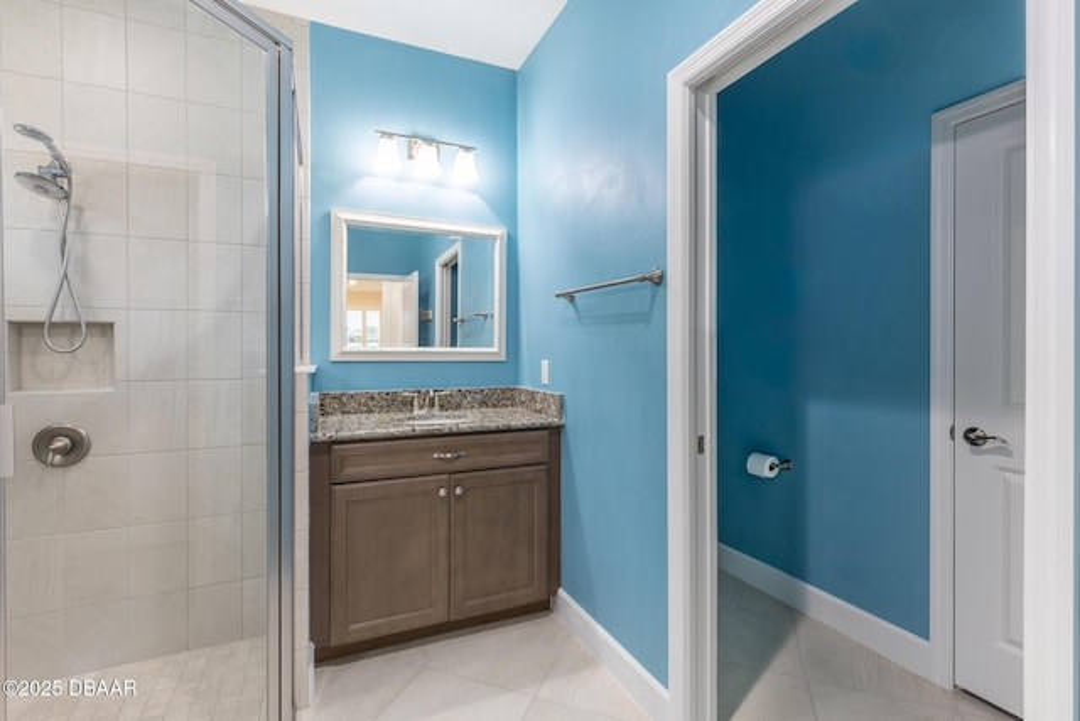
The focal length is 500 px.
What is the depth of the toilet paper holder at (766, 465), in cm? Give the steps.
Endpoints: (746, 458), (791, 470)
True size ≈ 20.1 cm
Apparent size = √((791 − 746)² + (470 − 458)²) = 47 px
Distance = focal length × true size / apparent size = 500 × 20.1 / 47 = 213.8 cm
